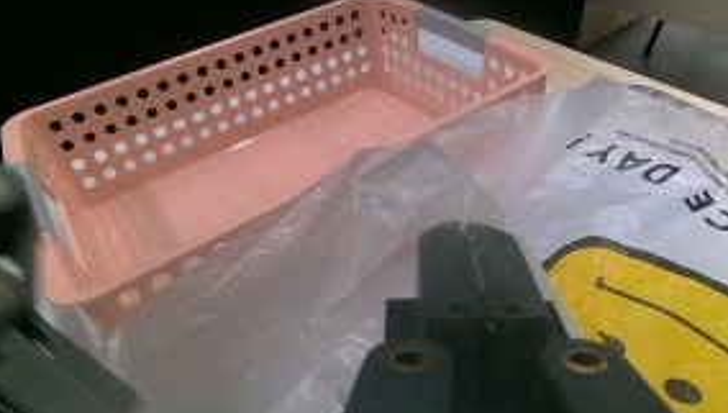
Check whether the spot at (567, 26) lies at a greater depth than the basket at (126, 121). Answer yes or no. yes
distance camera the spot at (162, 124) approx. 43.7 cm
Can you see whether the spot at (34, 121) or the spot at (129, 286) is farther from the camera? the spot at (34, 121)
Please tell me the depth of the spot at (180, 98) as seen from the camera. approx. 43.6 cm
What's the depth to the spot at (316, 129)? approx. 47.5 cm
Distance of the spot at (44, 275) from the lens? approx. 25.3 cm
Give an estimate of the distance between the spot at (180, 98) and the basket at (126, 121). approx. 4.2 cm
